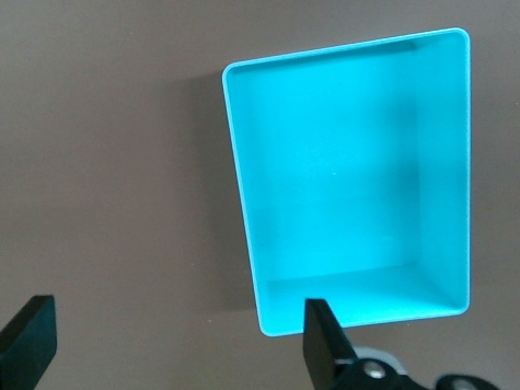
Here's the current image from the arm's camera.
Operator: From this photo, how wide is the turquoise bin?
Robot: For the turquoise bin, the width is 26.4 cm.
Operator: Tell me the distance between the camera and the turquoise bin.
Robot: The turquoise bin lies at roughly 53.2 cm from the camera.
